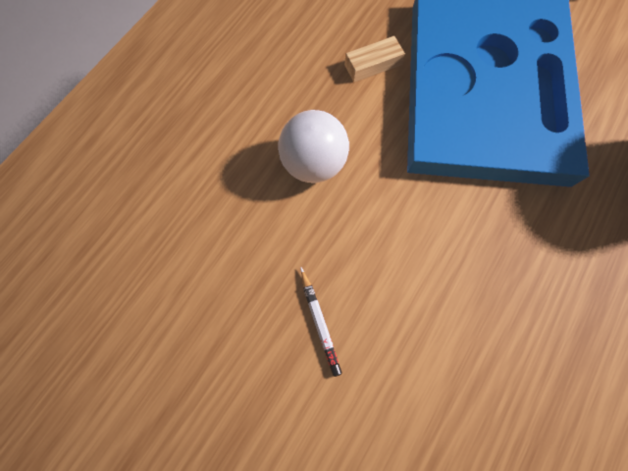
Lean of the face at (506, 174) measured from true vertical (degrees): 1 degree
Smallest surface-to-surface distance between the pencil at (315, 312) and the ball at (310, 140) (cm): 6.9 centimeters
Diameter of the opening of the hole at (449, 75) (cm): 4.7 centimeters
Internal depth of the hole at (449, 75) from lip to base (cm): 0.4 centimeters
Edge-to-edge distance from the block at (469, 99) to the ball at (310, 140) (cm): 5.4 centimeters
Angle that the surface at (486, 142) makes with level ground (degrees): 0 degrees
